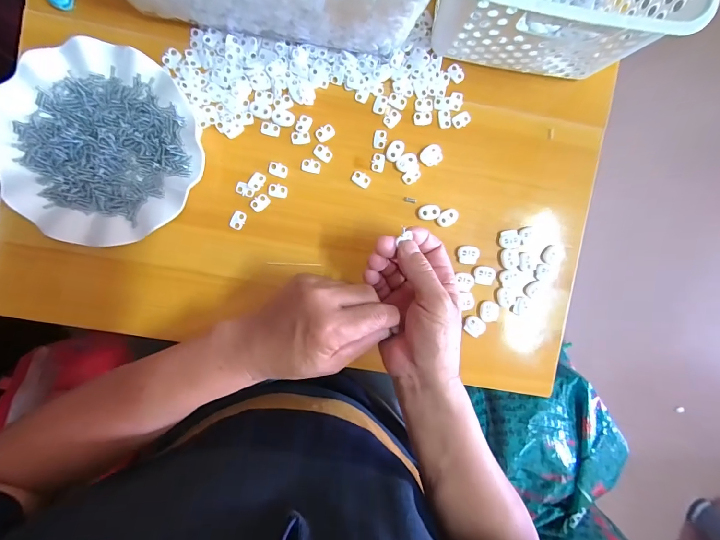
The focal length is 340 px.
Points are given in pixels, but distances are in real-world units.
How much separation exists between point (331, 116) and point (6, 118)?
0.979 ft

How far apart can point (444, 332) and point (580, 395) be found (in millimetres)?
571

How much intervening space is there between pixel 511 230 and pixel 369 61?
23.0 centimetres

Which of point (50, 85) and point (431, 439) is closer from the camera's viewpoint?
point (431, 439)

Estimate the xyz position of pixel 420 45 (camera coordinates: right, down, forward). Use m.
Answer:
(0.062, -0.230, 0.352)

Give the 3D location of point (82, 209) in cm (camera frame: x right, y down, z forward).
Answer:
(-26.6, -5.8, 33.0)

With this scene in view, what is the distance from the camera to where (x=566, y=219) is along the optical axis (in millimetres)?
367

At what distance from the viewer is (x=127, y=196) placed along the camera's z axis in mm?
336

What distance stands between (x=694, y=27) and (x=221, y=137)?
403 mm

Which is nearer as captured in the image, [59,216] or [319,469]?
[319,469]

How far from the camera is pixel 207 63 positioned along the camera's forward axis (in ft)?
1.118

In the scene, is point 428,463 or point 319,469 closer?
point 319,469

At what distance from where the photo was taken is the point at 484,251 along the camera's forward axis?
0.372 meters

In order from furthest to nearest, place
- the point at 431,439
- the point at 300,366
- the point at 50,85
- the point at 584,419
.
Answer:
1. the point at 584,419
2. the point at 50,85
3. the point at 431,439
4. the point at 300,366

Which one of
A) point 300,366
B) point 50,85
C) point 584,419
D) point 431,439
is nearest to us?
point 300,366

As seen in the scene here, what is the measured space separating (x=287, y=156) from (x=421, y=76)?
16.1 centimetres

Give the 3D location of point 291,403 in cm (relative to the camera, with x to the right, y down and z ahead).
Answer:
(-7.1, 13.9, 35.7)

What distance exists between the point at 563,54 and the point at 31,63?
0.483m

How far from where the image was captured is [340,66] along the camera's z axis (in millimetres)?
348

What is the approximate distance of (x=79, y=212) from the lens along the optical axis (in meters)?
0.329

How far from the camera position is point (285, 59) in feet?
1.123

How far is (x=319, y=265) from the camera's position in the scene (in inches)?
14.27

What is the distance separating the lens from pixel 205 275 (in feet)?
1.164
